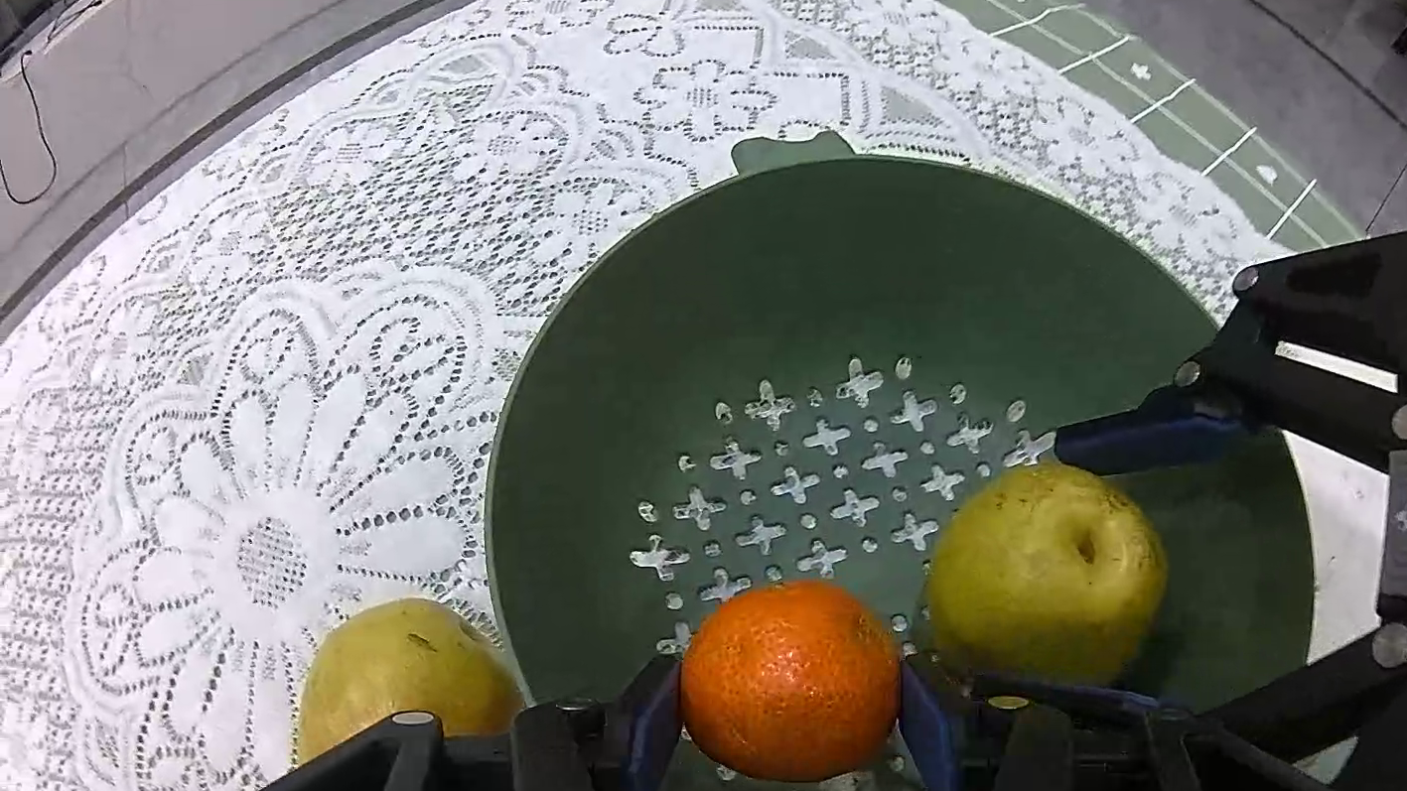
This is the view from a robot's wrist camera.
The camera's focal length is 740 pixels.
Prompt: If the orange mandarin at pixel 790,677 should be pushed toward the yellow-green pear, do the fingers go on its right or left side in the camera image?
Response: Left.

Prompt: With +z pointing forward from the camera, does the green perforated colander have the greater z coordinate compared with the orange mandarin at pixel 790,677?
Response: Yes.

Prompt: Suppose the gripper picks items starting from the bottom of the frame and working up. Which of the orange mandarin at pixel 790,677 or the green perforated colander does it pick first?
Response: The orange mandarin.

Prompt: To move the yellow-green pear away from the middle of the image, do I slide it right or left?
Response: Right.

